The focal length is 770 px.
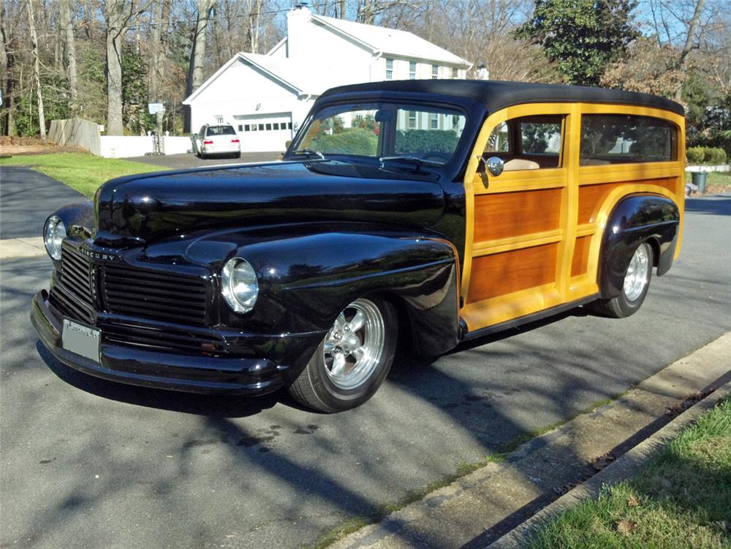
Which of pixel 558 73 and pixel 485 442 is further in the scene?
pixel 558 73

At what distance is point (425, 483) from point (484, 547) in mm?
636

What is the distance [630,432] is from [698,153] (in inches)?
1233

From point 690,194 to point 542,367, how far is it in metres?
19.9

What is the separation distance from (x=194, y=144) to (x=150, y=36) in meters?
19.1

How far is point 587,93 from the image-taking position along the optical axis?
5.74 metres

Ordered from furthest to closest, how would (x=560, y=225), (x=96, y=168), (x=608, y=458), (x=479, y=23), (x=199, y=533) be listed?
(x=479, y=23) → (x=96, y=168) → (x=560, y=225) → (x=608, y=458) → (x=199, y=533)

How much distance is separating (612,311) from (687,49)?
30120 mm

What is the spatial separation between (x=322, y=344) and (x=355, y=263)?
0.47 m

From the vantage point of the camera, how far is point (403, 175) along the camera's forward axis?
489cm

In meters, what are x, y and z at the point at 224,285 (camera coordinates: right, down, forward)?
(-0.68, 0.05, 3.69)

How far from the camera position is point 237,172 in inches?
182

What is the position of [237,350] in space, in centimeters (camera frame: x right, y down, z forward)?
(-62, 37, 370)

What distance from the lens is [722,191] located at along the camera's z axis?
24828 millimetres

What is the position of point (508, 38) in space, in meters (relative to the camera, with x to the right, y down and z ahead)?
(6.95, -11.47, 37.41)

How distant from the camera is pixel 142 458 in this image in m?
3.74

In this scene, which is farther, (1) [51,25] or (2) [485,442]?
(1) [51,25]

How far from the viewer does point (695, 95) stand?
3556 centimetres

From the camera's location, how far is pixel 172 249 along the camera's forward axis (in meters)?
3.90

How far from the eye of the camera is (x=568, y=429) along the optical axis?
4227 mm

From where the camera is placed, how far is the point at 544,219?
544 cm

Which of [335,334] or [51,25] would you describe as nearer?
[335,334]

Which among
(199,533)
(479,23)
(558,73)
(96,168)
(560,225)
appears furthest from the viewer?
(479,23)
